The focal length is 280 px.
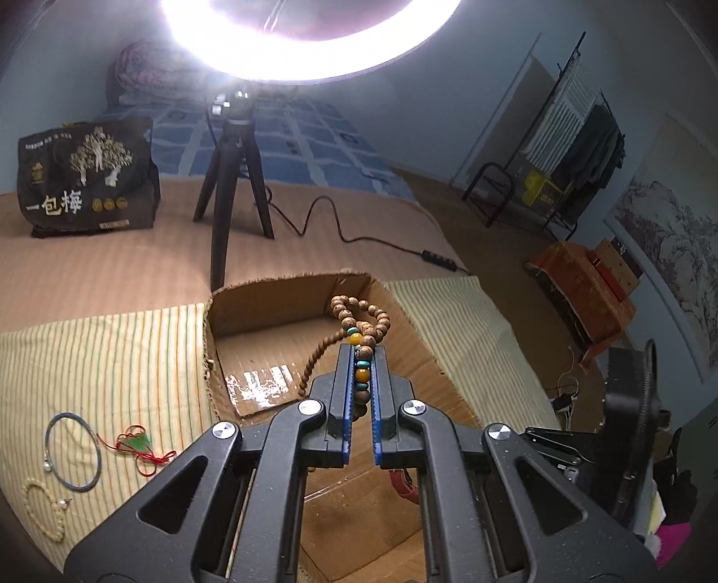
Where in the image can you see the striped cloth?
[112,349]

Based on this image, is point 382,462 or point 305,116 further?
point 305,116

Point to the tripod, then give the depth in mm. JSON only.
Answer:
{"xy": [230, 180], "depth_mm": 231}

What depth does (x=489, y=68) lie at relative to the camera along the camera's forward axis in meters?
1.26

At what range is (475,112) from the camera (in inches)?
60.53

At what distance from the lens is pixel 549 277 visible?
1.34 metres

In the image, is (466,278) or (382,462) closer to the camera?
(382,462)

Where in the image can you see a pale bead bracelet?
(42, 502)

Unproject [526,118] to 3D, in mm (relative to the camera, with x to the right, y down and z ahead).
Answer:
(1326, -1313, 1613)

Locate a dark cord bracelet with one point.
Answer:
(74, 450)

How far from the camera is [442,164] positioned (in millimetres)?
1837

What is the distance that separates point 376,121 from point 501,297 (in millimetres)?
1210

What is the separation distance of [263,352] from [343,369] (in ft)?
0.52

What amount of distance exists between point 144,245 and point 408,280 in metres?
0.36

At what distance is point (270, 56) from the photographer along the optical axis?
15.8 centimetres

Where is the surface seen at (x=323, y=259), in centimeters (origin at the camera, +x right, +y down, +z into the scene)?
(-4.8, -3.1, 36.6)

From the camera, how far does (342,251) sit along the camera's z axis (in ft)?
1.28

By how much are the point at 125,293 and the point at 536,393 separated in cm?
56.0

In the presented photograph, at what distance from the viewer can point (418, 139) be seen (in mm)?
1635

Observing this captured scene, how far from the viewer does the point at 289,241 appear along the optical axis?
1.200 feet

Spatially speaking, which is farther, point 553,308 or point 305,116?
point 553,308

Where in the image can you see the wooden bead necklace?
[359,323]
